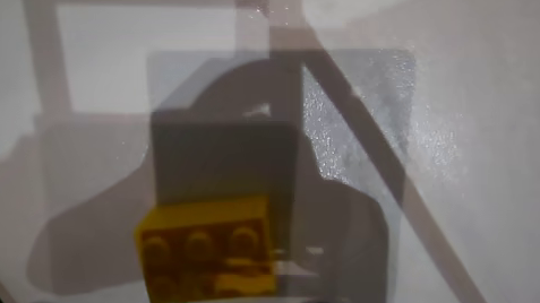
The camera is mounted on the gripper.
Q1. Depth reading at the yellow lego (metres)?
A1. Around 0.083 m

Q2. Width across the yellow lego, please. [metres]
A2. Around 0.028 m

